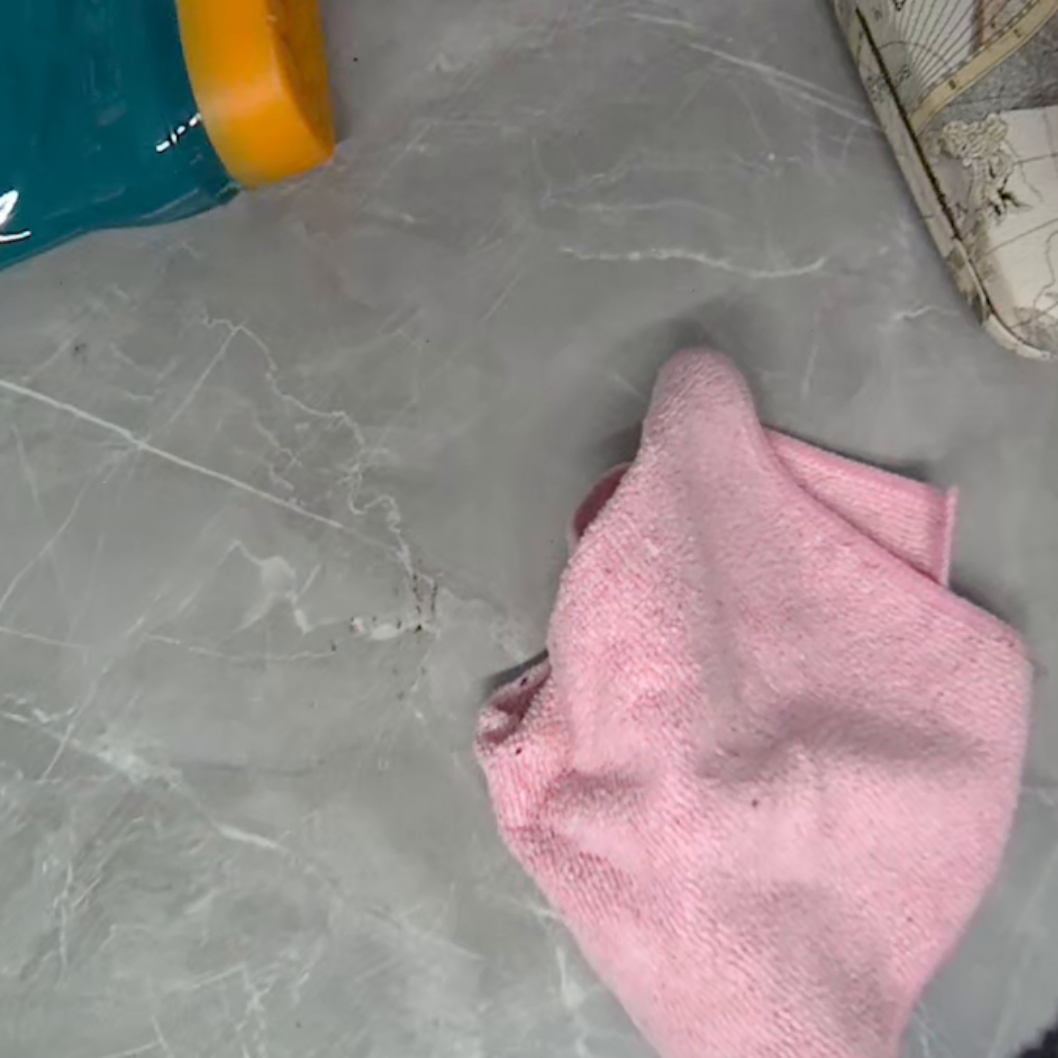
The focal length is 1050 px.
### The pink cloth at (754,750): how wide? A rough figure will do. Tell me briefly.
Best guess: 0.14 meters.

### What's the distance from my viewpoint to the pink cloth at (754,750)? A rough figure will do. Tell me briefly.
The pink cloth at (754,750) sits about 0.29 meters away.

